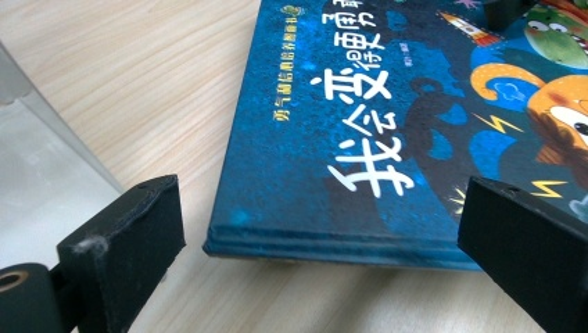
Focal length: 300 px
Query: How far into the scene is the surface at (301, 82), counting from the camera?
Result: 16.4 cm
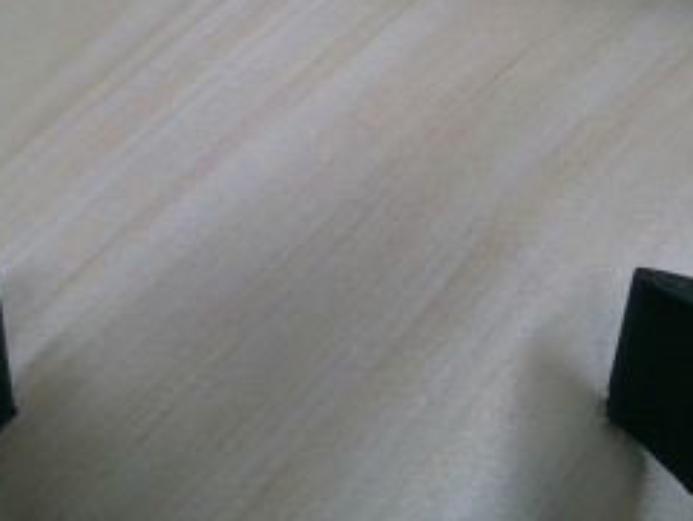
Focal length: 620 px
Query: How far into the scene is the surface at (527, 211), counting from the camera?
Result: 11.6 cm
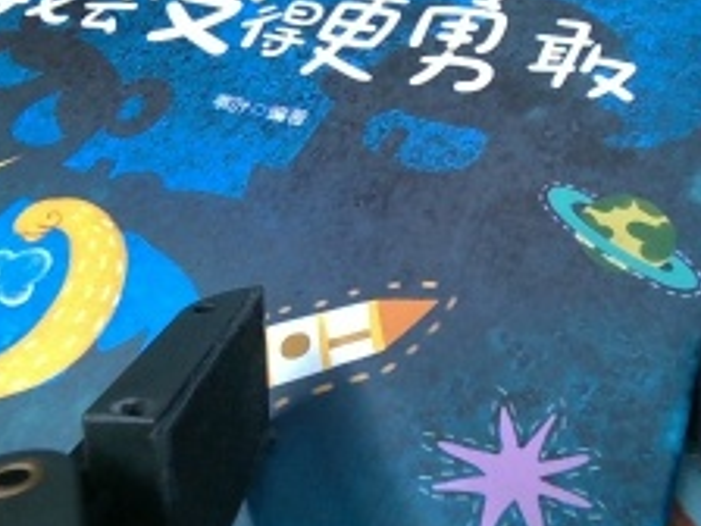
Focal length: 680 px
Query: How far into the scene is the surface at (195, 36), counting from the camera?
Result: 17.5 cm
